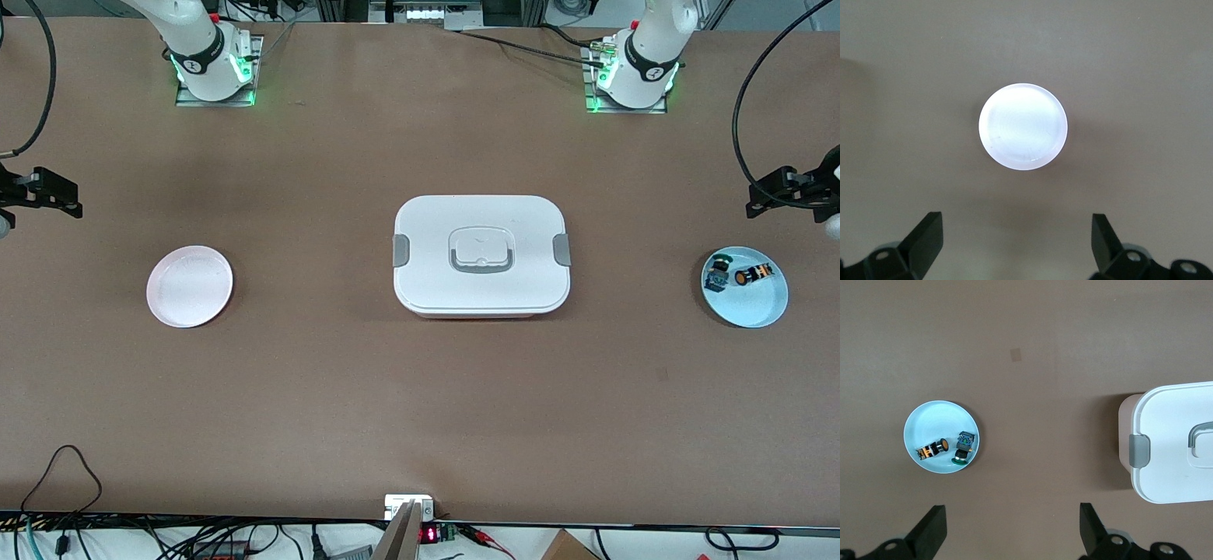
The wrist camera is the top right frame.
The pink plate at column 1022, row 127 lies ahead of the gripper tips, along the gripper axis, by 15.3 inches.
